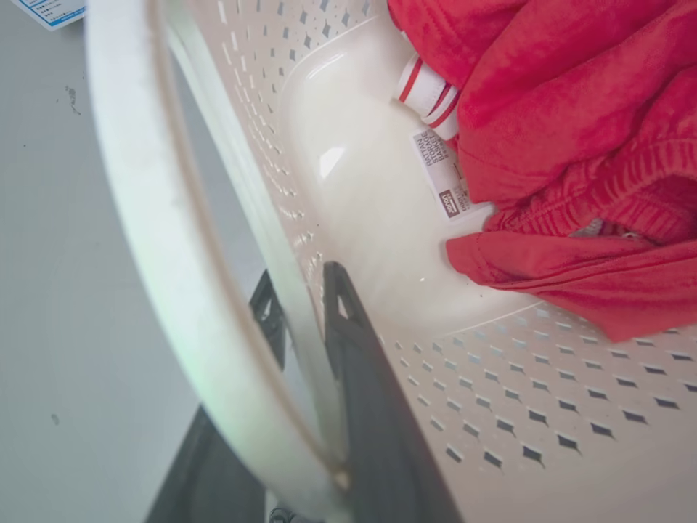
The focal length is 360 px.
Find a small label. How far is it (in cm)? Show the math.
Position in the image: (437, 157)
Opposite edges: (414, 131), (469, 214)
Apparent span = √((469 − 414)² + (214 − 131)²) = 100 px
Actual span ≈ 6.9 cm
Depth = focal length × actual span ÷ apparent span = 360 × 6.9 ÷ 100 = 24.8 cm
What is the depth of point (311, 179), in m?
0.26
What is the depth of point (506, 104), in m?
0.19
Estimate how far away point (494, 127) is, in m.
0.20
